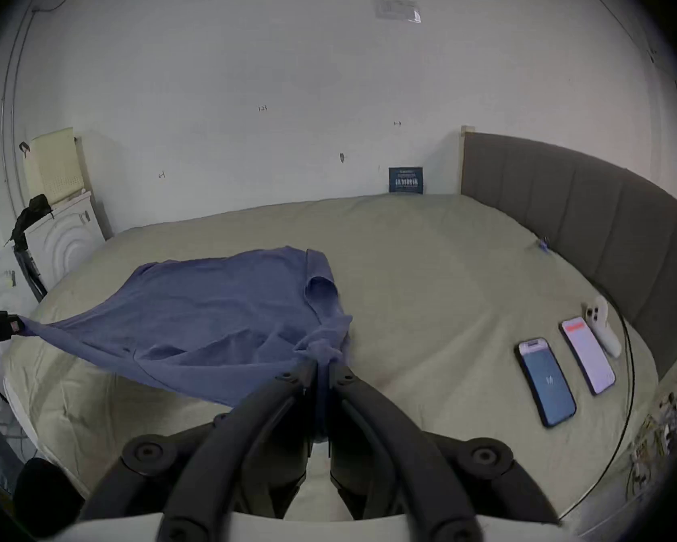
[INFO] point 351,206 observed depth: 88.1 centimeters
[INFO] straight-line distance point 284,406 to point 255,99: 114.2 centimeters
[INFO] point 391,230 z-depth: 64.9 centimeters
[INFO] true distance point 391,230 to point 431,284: 26.2 centimeters
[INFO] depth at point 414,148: 96.3 centimeters
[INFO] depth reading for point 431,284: 43.2 centimeters
